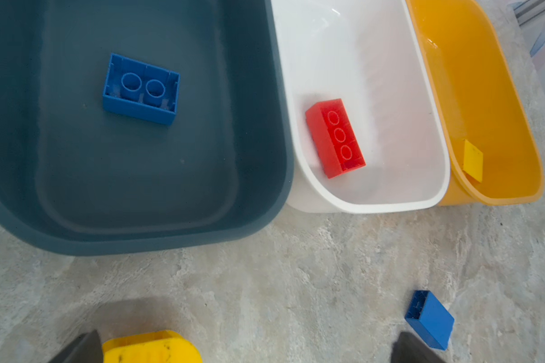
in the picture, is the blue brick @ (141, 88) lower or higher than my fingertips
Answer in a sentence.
In the picture, the blue brick @ (141, 88) appears higher than the fingertips.
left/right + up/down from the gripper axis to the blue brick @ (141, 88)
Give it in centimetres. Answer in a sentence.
To center the blue brick @ (141, 88) on the tool axis, the gripper moves 7.0 centimetres to the left and 4.3 centimetres up.
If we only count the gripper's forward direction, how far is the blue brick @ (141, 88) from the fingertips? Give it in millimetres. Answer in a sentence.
The axial distance from the jaws to the blue brick @ (141, 88) is 152 millimetres.
